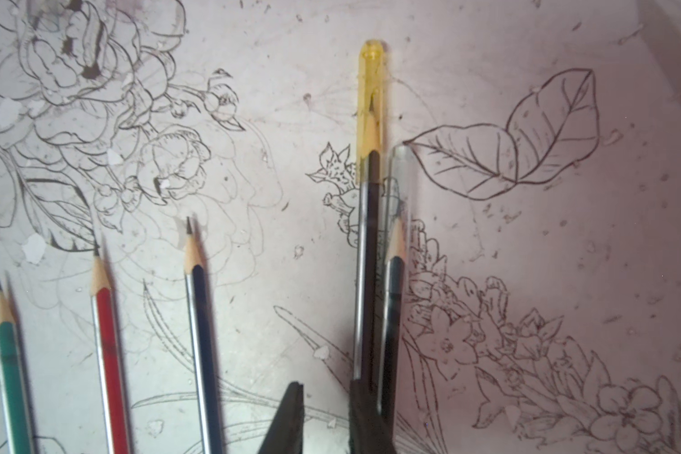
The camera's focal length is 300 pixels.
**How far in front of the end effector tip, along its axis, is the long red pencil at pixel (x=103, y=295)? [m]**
~0.035 metres

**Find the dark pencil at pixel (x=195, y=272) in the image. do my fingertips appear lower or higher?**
lower

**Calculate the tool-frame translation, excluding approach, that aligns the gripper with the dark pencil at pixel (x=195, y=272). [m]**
0.050 metres left and 0.022 metres up

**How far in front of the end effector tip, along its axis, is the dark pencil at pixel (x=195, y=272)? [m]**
~0.034 metres

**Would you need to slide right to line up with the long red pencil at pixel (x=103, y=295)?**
no

